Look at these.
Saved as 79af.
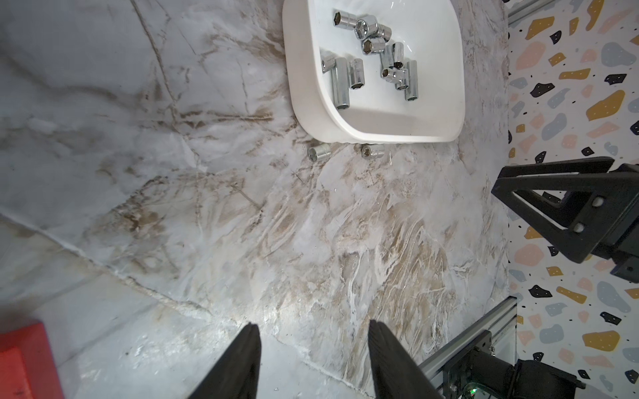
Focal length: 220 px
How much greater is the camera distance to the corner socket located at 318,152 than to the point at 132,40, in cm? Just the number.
7.2
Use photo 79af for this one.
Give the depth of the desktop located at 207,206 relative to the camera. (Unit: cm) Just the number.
18.3
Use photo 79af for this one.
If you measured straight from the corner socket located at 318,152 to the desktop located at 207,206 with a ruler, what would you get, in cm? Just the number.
11.4
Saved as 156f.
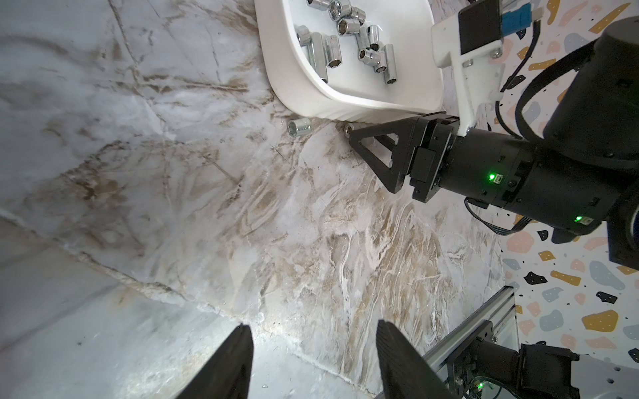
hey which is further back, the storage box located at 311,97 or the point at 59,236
storage box located at 311,97
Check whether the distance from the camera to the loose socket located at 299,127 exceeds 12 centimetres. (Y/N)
Y
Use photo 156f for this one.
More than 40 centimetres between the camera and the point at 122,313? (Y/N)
N
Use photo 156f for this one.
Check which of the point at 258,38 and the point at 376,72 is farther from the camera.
point at 376,72
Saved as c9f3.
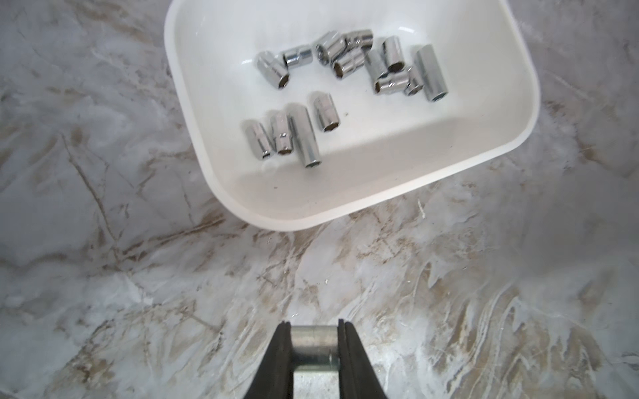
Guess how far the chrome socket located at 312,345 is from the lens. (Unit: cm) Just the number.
8.1
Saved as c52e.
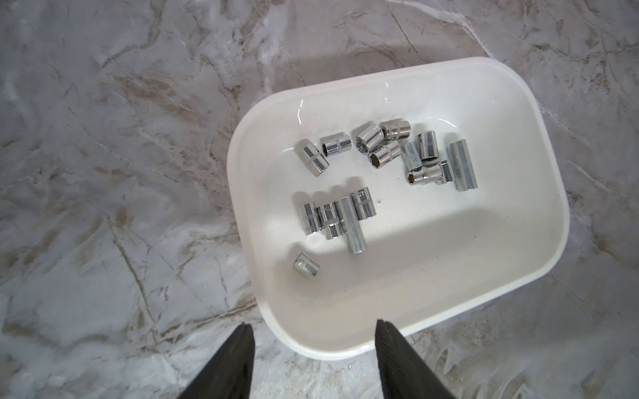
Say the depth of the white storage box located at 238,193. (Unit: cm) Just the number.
13.6
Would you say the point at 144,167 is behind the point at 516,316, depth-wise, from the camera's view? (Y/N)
N
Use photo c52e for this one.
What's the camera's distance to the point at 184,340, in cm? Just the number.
18.2
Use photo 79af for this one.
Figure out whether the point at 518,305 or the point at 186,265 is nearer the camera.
point at 186,265
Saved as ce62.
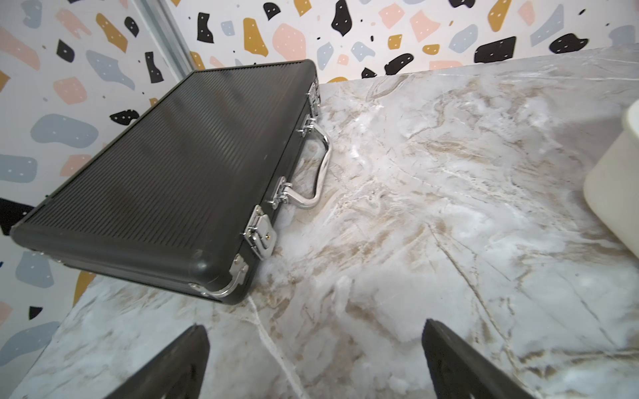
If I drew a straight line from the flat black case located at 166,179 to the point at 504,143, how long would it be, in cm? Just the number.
34.1
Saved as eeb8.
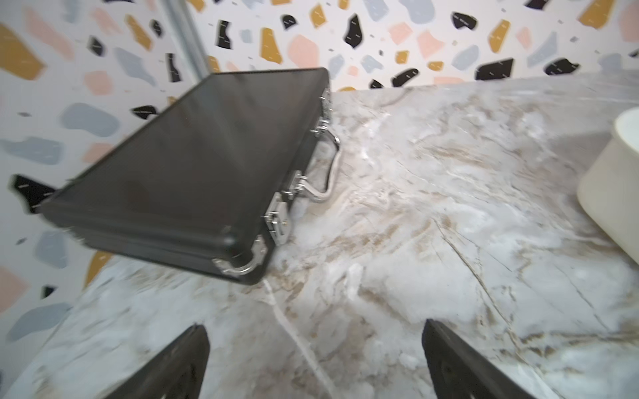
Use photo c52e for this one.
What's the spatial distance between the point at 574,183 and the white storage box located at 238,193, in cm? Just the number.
36.3
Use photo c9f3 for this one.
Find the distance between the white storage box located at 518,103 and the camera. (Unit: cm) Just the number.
16.5
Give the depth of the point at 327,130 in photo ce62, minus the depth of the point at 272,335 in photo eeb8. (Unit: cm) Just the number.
15.1
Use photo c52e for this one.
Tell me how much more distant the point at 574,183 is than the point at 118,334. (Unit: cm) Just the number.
8.1
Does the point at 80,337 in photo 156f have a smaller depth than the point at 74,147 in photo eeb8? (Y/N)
Y
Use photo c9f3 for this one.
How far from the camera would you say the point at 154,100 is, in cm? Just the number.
18.8
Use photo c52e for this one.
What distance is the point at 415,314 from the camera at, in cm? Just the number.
15.9
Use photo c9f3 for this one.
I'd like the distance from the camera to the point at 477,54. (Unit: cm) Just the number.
18.4
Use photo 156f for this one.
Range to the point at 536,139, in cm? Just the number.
17.0
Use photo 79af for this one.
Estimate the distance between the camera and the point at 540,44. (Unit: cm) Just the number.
56.2
